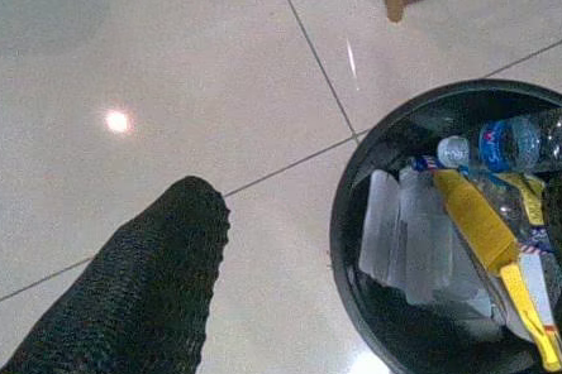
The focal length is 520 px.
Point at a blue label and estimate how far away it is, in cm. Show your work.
Position in the image: (491, 152)
Edges: (491, 124), (495, 170)
Span in the image = sqrt((495 - 491)^2 + (170 - 124)^2) = 46 px
Actual span: about 4.2 cm
Depth = focal length * actual span / span in the image = 520 * 4.2 / 46 = 47.5 cm
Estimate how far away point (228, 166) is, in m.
0.699
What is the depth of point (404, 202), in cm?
49.9
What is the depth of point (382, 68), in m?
0.723
